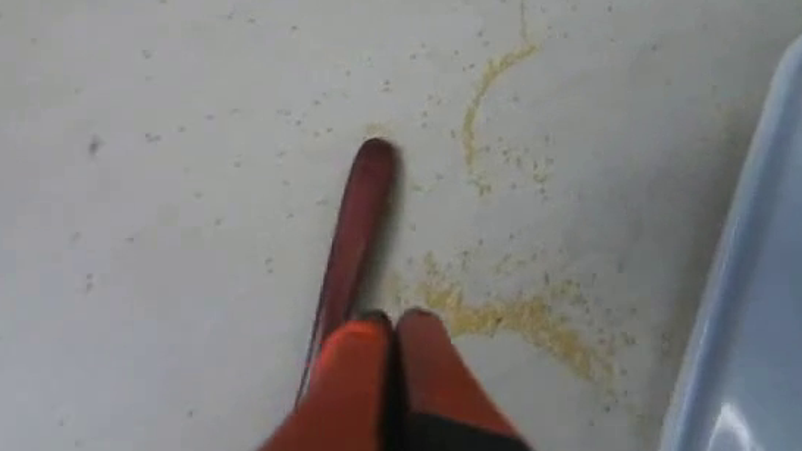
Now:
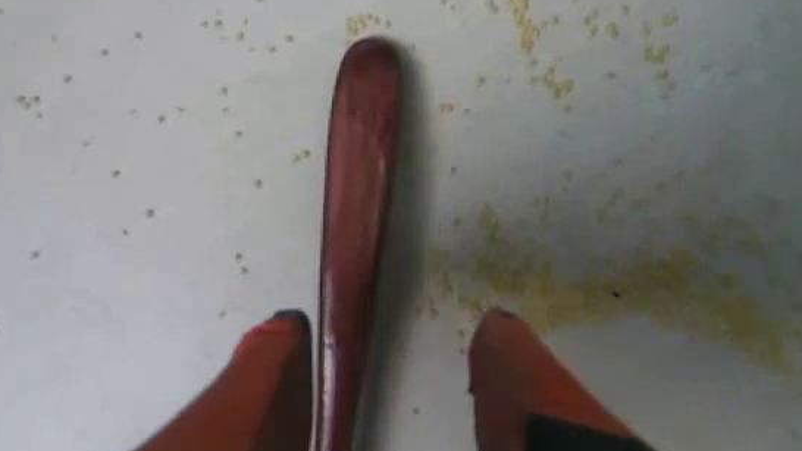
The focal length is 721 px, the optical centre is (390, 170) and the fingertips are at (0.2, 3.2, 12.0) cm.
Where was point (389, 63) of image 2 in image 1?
[390, 154]
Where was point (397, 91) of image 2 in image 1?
[391, 171]
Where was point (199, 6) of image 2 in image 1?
[276, 100]
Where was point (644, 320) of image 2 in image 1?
[512, 337]
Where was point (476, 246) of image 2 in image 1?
[419, 275]
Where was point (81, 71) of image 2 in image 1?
[191, 125]
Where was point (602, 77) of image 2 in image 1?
[508, 186]
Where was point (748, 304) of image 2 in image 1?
[574, 336]
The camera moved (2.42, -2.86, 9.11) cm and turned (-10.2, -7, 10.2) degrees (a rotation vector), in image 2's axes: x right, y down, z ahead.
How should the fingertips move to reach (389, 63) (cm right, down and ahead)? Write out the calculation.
Match in image 1: (390, 154)
Lens distortion: small
Without the rotation = (390, 154) rotated by (10.2, 7, -10.2) degrees = (465, 16)
Parallax in x = 465 - 389 = 76 px
Pixels from centre = 465 - 390 = 75 px
Depth = (focal length * move right - pixels from centre * move ahead) / parallax = (721 * 2.42 - 75 * 9.11) / 76 = (1744.82 - 683.25) / 76 = 1061.57 / 76 = 14.0 cm
Right of the camera = (x - centre x) * depth / focal length = (389 - 390) * 14.0 / 721 = 0.0 cm
Down from the camera = (y - centre y) * depth / focal length = (63 - 170) * 14.0 / 721 = -2.1 cm
Offset = (right, down, depth) - fingertips = (0.0, -2.1, 14.0) - (0.2, 3.2, 12.0) = (-0.2, -5.3, 2.0) cm
Between the fingers? no
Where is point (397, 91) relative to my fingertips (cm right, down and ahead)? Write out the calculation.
Match in image 1: (391, 171)
Lens distortion: small
Without the rotation = (391, 171) rotated by (10.2, 7, -10.2) degrees = (469, 33)
Parallax in x = 469 - 397 = 72 px
Pixels from centre = 469 - 390 = 79 px
Depth = (focal length * move right - pixels from centre * move ahead) / parallax = (721 * 2.42 - 79 * 9.11) / 72 = (1744.82 - 719.69) / 72 = 1025.13 / 72 = 14.2 cm
Right of the camera = (x - centre x) * depth / focal length = (397 - 390) * 14.2 / 721 = 0.1 cm
Down from the camera = (y - centre y) * depth / focal length = (91 - 170) * 14.2 / 721 = -1.6 cm
Offset = (right, down, depth) - fingertips = (0.1, -1.6, 14.2) - (0.2, 3.2, 12.0) = (-0.1, -4.8, 2.2) cm
Between the fingers? no
